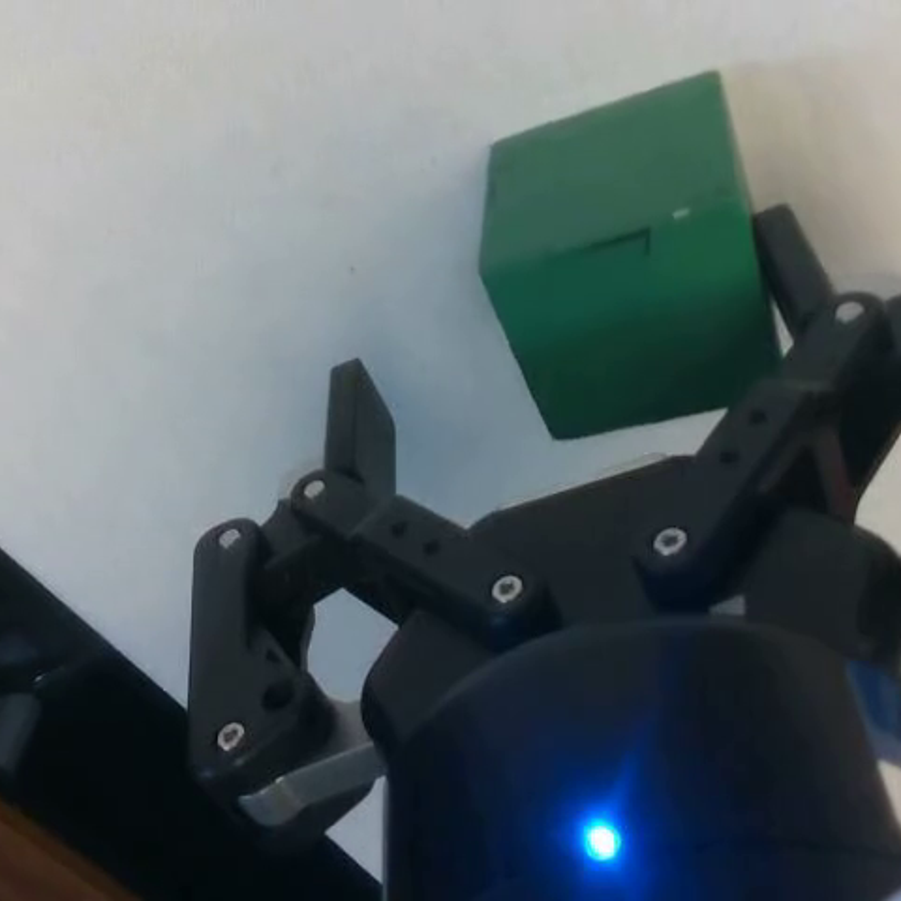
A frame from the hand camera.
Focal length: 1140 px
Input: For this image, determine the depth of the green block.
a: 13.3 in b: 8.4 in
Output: b
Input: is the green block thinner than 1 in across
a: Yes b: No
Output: b
